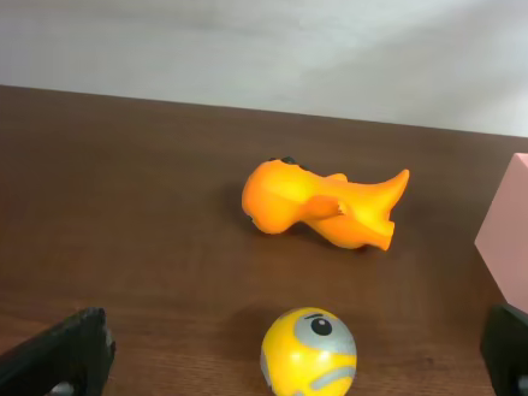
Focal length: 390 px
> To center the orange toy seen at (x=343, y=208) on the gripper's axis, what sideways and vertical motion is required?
right 3.4 cm; down 8.5 cm
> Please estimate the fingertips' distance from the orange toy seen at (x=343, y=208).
approximately 22.9 cm
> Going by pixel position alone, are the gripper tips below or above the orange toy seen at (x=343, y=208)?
below
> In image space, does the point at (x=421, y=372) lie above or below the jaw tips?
below
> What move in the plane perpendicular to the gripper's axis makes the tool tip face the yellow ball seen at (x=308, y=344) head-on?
right 0.5 cm; down 10.4 cm
